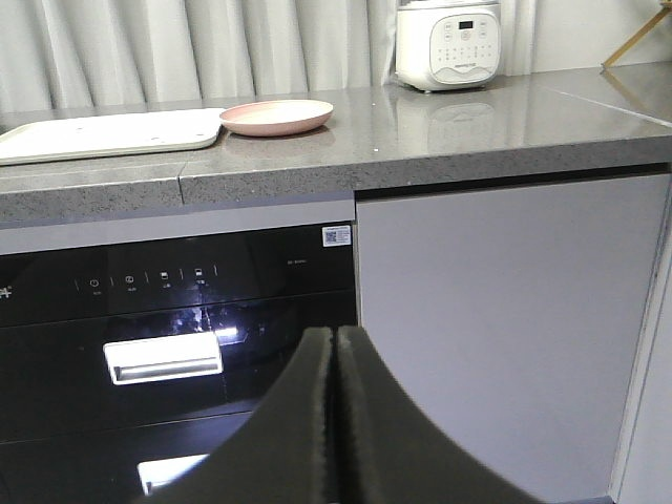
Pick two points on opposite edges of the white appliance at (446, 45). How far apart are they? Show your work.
Physical size ≈ 22.2 cm
Edges: (396, 45), (500, 45)
Size in the image = 500 - 396 = 104 px
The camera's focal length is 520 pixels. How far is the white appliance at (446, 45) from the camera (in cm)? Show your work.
Distance = focal length × physical size / size in the image = 520 × 22.2 / 104 = 111.0 cm
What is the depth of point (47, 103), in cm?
123.1
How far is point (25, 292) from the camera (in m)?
0.730
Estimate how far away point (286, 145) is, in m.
0.784
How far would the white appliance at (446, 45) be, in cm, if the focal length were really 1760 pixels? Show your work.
Distance = focal length × physical size / size in the image = 1760 × 22.2 / 104 = 375.7 cm
